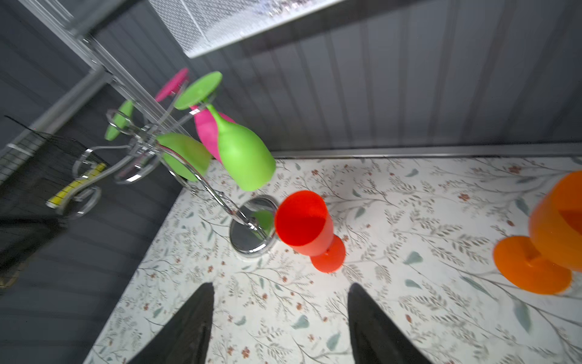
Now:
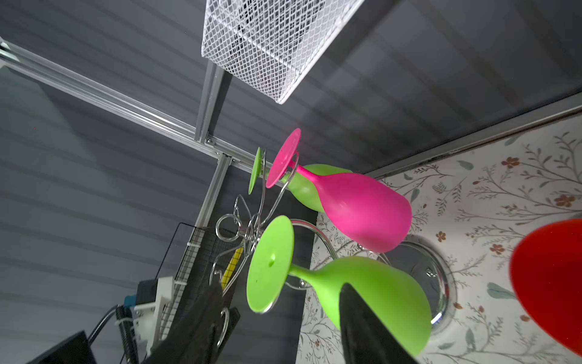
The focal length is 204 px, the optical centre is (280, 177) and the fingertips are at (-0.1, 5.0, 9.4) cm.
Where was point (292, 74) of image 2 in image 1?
[203, 41]
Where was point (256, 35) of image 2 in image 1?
out of view
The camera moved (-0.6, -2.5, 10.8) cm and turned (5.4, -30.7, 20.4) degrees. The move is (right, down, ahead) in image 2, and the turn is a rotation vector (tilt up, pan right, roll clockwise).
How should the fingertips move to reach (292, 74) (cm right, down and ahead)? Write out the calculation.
In image 1: (203, 41)
Lens distortion: small, but non-square pixels can throw off triangulation
Depth ≈ 21.7 cm
Right of the camera ≈ 1.2 cm
Down from the camera ≈ -10.3 cm
From the fingertips = (right, down, depth) - fingertips = (1.2, -10.3, 21.7) - (-0.1, 5.0, 9.4) = (1.3, -15.3, 12.3) cm
Between the fingers? no
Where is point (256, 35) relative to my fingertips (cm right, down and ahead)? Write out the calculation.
In image 1: out of view, so can't triangulate
Depth ≈ 19.2 cm
Right of the camera ≈ -2.2 cm
Down from the camera ≈ -12.5 cm
From the fingertips = (right, down, depth) - fingertips = (-2.2, -12.5, 19.2) - (-0.1, 5.0, 9.4) = (-2.1, -17.5, 9.8) cm
Between the fingers? no
